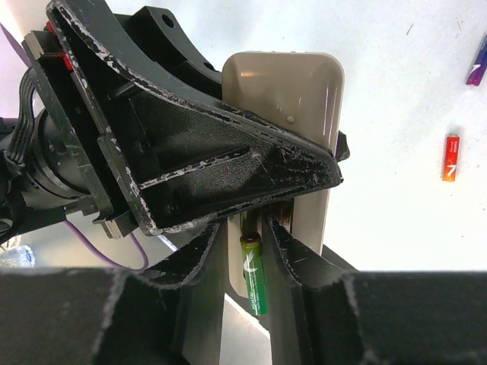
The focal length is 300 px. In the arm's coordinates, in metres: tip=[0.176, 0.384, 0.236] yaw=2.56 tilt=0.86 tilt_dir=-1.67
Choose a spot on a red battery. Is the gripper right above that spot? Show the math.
Red battery: pixel (452, 140)
Going straight down, the gripper lands at: (244, 218)
Error right in the picture ~ 0.107 m
Error up in the picture ~ 0.038 m
Picture right, in the arm's axes = (cos(yaw), sin(yaw)) = (cos(2.56), sin(2.56)) = (-0.836, 0.549)
Picture up, in the arm's axes = (-sin(yaw), cos(yaw)) = (-0.549, -0.836)
Move = error right * picture right + error up * picture up = 0.107 * (-0.836, 0.549) + 0.038 * (-0.549, -0.836) = (-0.110, 0.027) m
Target = tip + move = (0.176, 0.384) + (-0.110, 0.027) = (0.066, 0.411) m
Distance to move = sqrt((-0.110)**2 + 0.027**2) = 0.113 m
Lined up (within 0.02 m)? 0.113 >= 0.02, so no
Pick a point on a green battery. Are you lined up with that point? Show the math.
Green battery: pixel (251, 243)
Going straight down, the gripper lands at: (244, 218)
Error right in the picture ~ 0.009 m
Error up in the picture ~ -0.008 m
Picture right, in the arm's axes = (cos(yaw), sin(yaw)) = (cos(2.56), sin(2.56)) = (-0.836, 0.549)
Picture up, in the arm's axes = (-sin(yaw), cos(yaw)) = (-0.549, -0.836)
Move = error right * picture right + error up * picture up = 0.009 * (-0.836, 0.549) + (-0.008) * (-0.549, -0.836) = (-0.003, 0.012) m
Target = tip + move = (0.176, 0.384) + (-0.003, 0.012) = (0.173, 0.396) m
Distance to move = sqrt((-0.003)**2 + 0.012**2) = 0.012 m
Lined up (within 0.02 m)? 0.012 < 0.02, so yes
